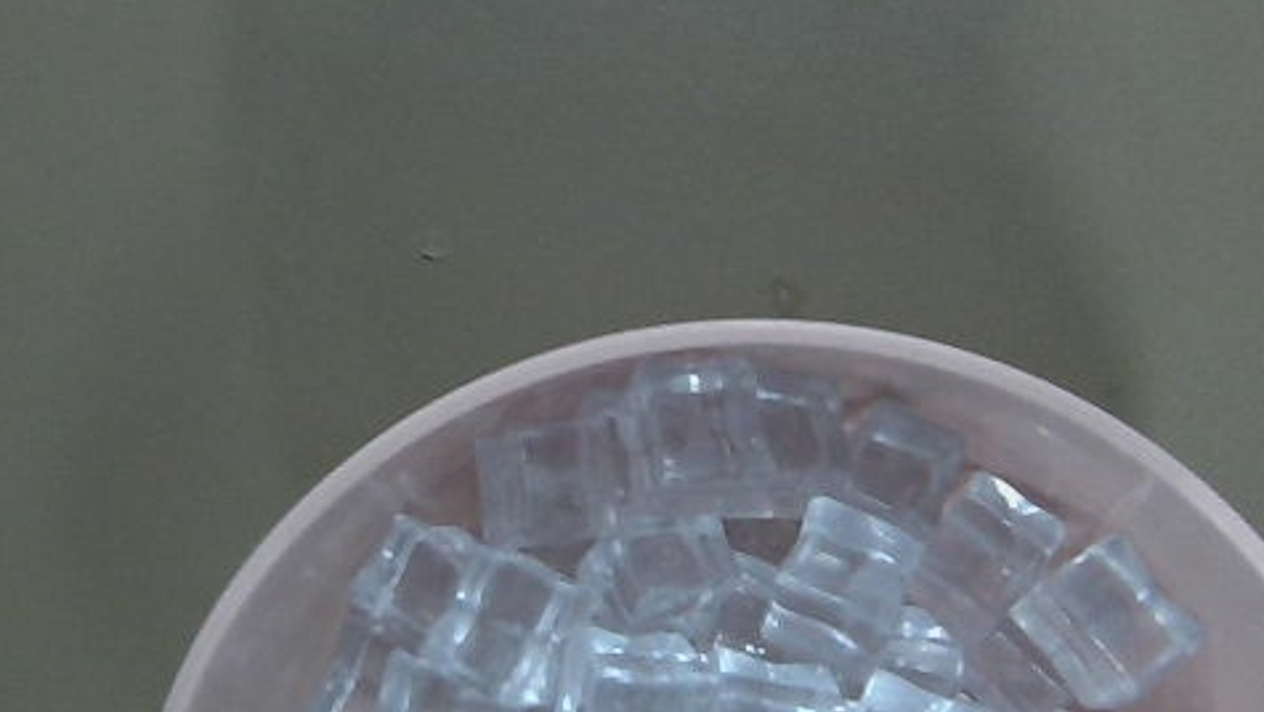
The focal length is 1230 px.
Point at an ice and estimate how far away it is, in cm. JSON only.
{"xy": [1108, 630], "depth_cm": 22.4}
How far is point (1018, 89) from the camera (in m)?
0.272
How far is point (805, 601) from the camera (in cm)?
22.7
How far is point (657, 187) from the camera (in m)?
0.278
